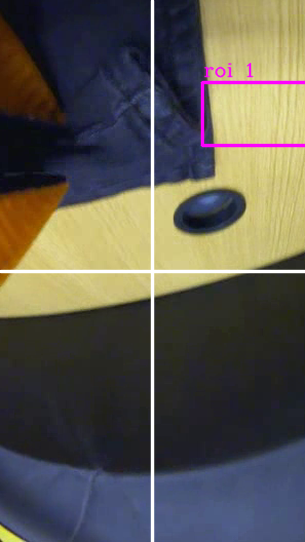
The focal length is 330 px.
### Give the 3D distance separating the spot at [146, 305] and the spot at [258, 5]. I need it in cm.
~31.0 cm

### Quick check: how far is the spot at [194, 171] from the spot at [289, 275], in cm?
~21.1 cm

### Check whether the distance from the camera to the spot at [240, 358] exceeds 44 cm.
no

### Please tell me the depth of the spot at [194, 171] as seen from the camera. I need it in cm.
~18.1 cm

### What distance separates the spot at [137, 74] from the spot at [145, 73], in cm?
~0.4 cm

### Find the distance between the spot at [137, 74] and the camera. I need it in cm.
~11.1 cm

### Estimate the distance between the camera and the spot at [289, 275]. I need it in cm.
~32.7 cm

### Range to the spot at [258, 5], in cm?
~9.6 cm

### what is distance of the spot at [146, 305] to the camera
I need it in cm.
~36.4 cm

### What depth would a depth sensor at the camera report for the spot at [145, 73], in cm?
~11.0 cm

